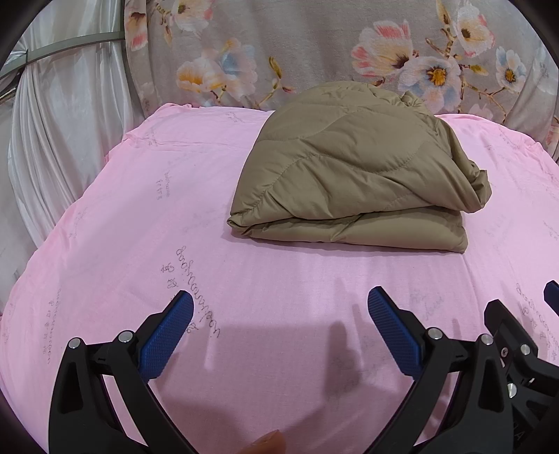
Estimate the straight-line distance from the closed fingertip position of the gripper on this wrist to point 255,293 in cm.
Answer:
2.1

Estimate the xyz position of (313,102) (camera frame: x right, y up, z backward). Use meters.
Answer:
(0.034, 0.125, -0.186)

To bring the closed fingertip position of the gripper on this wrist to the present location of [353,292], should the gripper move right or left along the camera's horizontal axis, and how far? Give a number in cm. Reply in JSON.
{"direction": "right", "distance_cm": 4.9}

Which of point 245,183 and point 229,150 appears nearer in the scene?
point 245,183

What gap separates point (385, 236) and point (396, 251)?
0.83 inches

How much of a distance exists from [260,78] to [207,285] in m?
0.578

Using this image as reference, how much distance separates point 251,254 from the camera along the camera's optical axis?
0.169 m

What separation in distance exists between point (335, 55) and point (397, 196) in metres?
0.500

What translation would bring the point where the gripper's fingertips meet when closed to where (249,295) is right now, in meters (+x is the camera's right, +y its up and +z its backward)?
(-0.020, -0.011, -0.008)

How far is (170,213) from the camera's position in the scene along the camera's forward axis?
23.5cm

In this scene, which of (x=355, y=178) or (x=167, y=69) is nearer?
(x=355, y=178)

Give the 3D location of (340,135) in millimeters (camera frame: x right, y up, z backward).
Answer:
(46, 69, -146)

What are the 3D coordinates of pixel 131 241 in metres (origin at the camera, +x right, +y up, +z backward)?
(-0.165, -0.016, -0.200)

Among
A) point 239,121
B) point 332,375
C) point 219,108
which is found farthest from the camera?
point 219,108

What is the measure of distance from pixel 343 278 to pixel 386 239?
4.3cm

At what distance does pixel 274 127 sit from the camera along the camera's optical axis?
182 millimetres

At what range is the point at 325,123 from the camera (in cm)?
15.9

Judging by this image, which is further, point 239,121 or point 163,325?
point 239,121

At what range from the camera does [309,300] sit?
13.1 cm

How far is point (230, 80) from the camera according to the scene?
51.2cm

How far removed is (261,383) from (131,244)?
0.194 meters

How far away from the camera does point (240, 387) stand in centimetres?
9.1

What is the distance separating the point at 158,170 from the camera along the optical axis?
0.331m

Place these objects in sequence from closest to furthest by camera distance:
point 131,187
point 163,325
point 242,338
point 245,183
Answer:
point 163,325
point 242,338
point 245,183
point 131,187

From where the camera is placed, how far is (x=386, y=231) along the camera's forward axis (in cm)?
14.2

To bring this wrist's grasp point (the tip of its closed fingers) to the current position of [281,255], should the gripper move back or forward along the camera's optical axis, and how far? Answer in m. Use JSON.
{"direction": "forward", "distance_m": 0.033}

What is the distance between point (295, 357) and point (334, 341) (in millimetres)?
24
